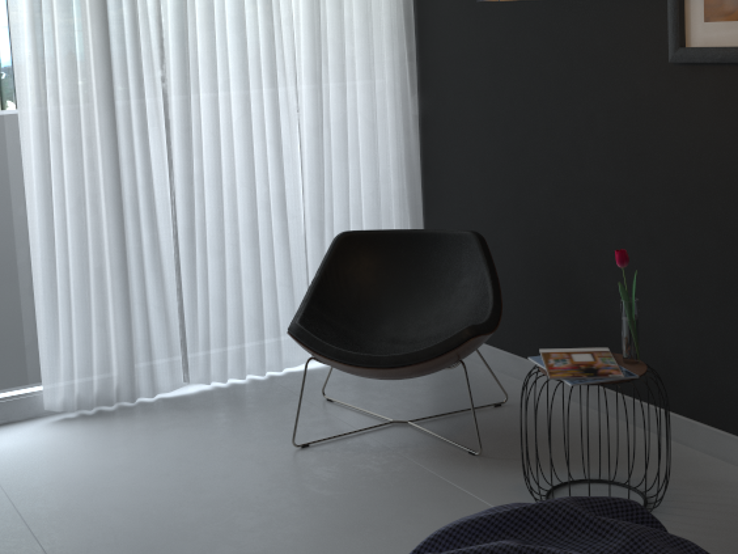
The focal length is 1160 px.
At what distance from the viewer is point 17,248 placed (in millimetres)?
4632

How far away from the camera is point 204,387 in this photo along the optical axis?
5049mm

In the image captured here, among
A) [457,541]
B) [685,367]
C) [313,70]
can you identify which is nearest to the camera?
[457,541]

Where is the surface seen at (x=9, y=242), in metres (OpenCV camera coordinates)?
(-1.45, -0.14, 4.61)

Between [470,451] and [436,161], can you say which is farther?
[436,161]

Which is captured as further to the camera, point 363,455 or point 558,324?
point 558,324

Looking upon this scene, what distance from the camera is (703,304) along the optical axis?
3991mm

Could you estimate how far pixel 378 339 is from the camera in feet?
14.8

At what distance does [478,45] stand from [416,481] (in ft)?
6.28

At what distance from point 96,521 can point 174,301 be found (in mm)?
1349

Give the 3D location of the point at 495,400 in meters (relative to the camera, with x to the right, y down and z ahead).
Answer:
(0.50, 0.49, 4.73)

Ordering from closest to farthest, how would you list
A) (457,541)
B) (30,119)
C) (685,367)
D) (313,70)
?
1. (457,541)
2. (685,367)
3. (30,119)
4. (313,70)

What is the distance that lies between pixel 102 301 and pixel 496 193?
1704 millimetres

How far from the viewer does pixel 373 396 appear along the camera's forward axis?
4.83 m

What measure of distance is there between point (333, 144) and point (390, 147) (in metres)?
0.30

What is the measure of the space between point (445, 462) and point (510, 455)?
0.24m

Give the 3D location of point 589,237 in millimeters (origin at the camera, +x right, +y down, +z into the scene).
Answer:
(835, -152, 4443)

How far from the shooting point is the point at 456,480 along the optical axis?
3.95 meters

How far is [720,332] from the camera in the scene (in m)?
3.95

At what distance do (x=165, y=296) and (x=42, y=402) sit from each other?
659 millimetres

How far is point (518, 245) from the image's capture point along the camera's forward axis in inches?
190

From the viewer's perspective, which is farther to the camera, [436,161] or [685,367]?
[436,161]

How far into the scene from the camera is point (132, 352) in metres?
4.80
